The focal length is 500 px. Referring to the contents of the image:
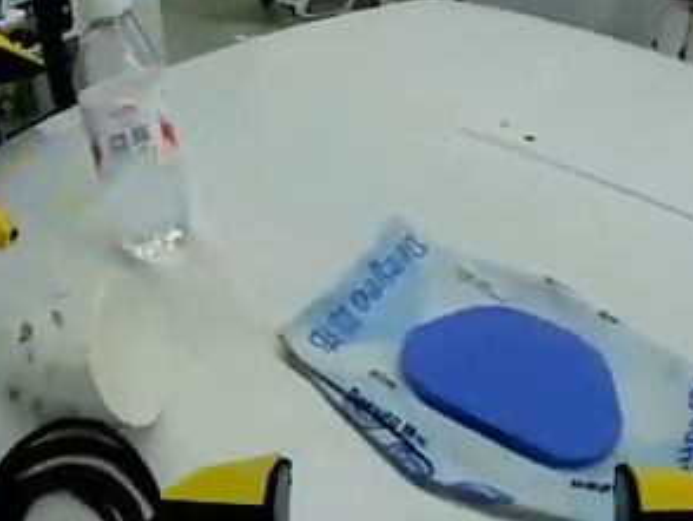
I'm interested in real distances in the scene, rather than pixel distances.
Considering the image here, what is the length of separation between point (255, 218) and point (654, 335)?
0.891ft

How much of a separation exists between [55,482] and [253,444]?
0.102 m

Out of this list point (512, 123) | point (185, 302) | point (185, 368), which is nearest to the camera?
point (185, 368)

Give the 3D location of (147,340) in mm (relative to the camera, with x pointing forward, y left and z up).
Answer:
(223, 96, -38)

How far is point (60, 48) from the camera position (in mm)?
579

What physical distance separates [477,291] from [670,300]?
0.422ft

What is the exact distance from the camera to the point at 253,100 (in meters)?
0.526

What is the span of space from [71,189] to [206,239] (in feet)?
0.584

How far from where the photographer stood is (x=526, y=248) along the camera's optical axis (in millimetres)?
308

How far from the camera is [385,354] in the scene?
241 mm

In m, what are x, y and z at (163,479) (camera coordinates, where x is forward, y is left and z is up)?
(0.199, 0.086, -0.097)

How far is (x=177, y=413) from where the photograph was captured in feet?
0.744

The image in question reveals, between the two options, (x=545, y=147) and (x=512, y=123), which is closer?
(x=545, y=147)

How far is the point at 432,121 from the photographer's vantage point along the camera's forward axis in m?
0.464

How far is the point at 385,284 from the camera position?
0.271 m

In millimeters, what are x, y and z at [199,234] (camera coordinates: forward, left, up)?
(338, 104, 17)

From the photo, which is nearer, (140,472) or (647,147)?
(140,472)

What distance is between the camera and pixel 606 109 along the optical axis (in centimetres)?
49.4

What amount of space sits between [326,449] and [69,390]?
115 mm

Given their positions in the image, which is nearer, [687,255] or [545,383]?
[545,383]

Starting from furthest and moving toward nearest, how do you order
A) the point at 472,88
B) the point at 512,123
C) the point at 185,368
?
the point at 472,88, the point at 512,123, the point at 185,368

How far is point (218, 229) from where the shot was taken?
341 mm

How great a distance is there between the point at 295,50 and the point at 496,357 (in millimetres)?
585
